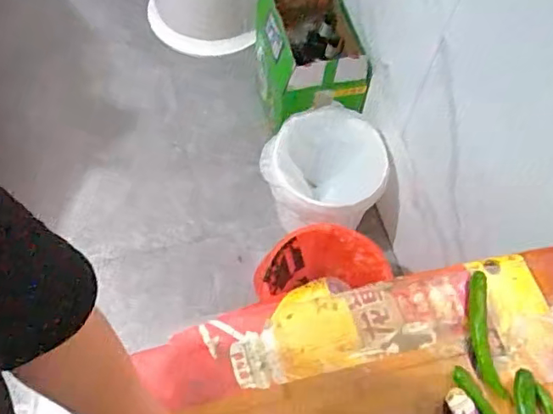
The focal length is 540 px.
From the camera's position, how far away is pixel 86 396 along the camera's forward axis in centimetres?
46.1

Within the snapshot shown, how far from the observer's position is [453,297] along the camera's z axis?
25.23 inches

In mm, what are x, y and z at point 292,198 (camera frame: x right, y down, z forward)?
(35, -20, 1217)

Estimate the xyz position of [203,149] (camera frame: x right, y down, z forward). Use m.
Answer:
(-0.212, -0.166, 1.563)

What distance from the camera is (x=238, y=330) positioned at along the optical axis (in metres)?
0.641

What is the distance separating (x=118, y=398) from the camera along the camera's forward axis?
0.464 metres

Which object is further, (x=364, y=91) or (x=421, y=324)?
(x=364, y=91)

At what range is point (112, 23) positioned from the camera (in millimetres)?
1803

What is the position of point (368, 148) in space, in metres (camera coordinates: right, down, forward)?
(0.224, -0.141, 1.314)

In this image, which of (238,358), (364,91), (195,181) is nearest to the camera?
(238,358)

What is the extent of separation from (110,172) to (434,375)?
1187 millimetres

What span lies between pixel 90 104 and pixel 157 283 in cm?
59.3

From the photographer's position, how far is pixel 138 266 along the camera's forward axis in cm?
138.8

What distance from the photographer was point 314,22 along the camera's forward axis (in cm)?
140.2

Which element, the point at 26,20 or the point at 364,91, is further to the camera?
the point at 26,20

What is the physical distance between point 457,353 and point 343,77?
31.81 inches

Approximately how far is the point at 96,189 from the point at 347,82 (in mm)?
758

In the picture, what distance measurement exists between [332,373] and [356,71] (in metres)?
0.820

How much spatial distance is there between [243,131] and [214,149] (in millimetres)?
101

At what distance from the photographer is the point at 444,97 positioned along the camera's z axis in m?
1.133

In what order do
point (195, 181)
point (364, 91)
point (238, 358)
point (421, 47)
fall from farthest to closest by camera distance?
point (195, 181) > point (364, 91) > point (421, 47) > point (238, 358)

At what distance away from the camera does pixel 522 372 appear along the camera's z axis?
0.590 m

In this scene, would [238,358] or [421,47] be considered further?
[421,47]
